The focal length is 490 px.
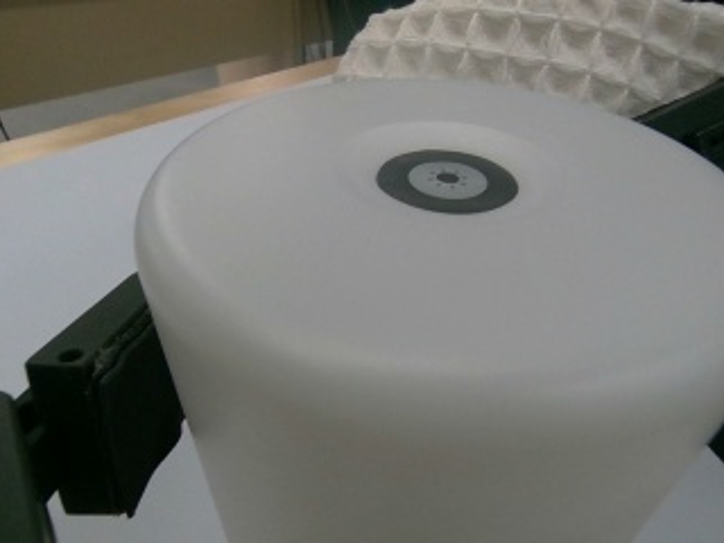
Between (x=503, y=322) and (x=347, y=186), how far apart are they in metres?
0.027

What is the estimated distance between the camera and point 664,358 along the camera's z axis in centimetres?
4.5

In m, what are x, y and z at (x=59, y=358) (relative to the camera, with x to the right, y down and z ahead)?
(-0.040, 0.011, 0.065)

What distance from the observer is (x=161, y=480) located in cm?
16.0

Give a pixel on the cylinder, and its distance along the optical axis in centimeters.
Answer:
[455, 281], 5.1 centimeters

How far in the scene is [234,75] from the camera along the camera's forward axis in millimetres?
1771

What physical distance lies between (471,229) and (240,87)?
1.588ft

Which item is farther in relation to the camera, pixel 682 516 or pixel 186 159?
pixel 682 516

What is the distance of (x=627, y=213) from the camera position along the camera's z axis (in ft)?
0.196

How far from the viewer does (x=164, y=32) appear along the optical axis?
1.518 m

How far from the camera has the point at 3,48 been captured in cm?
125.9

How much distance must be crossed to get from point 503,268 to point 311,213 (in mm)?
23

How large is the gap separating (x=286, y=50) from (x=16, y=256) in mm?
1814

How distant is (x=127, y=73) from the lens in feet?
4.922

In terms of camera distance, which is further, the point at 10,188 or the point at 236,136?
the point at 10,188

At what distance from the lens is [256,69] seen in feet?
5.955

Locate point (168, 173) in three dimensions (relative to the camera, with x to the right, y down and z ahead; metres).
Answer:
(-0.025, -0.013, 0.065)

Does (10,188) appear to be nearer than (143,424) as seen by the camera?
No
